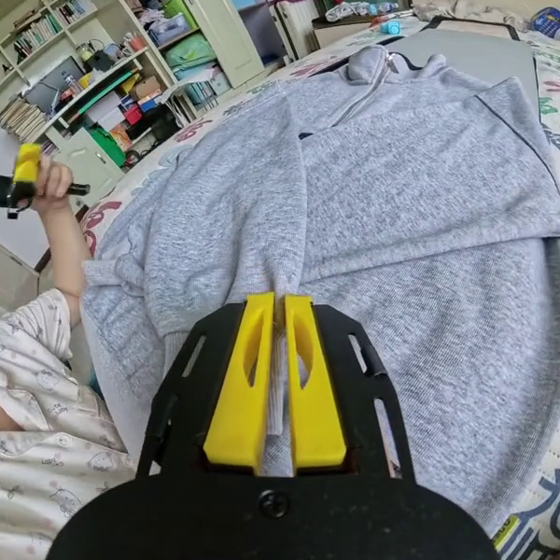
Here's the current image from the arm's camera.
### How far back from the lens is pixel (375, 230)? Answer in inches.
Around 9.7 inches.

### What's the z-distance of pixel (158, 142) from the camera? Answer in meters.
Pixel (158, 142) sits about 2.620 meters away.

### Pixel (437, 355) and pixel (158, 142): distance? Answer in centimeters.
Estimated: 331.8 centimeters.

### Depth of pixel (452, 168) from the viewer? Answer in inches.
Estimated at 9.9 inches.

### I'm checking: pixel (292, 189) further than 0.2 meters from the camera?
yes

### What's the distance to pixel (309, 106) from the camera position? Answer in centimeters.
Roughly 49.8 centimeters from the viewpoint.

